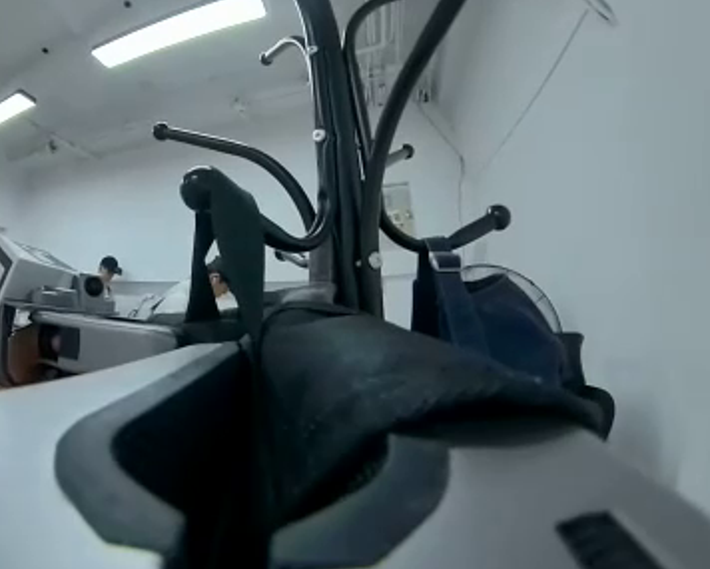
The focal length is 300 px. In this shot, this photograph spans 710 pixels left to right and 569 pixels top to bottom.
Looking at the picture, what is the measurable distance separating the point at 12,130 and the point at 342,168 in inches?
174.62

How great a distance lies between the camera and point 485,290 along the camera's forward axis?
0.743 feet

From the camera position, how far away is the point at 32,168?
243.3 cm

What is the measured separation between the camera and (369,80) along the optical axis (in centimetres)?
212.3

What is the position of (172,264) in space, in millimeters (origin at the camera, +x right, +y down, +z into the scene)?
(-1651, -116, 2452)

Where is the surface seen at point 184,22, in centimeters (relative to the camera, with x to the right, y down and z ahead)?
(-85.9, -139.6, 104.4)

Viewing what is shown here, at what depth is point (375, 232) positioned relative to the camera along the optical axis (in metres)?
0.218

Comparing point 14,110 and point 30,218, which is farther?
point 30,218

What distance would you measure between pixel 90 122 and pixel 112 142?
0.352m

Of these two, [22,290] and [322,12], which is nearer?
[22,290]

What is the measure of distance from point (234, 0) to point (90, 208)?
9.446 feet

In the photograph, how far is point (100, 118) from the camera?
203.9cm

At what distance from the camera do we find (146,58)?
5.148ft

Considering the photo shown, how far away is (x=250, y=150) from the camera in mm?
245

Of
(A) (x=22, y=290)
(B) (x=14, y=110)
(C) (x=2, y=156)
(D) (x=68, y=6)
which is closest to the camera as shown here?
(A) (x=22, y=290)

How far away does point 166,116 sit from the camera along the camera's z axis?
2.262 meters

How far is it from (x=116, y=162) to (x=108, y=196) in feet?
1.358

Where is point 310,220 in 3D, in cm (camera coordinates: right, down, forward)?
(-3.3, -4.8, 22.9)

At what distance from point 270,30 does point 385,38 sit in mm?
866

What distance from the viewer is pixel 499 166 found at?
1765 mm

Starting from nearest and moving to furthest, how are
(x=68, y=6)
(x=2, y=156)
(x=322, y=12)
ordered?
(x=322, y=12)
(x=68, y=6)
(x=2, y=156)

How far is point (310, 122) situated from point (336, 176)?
2.636 metres

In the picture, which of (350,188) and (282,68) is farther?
(282,68)
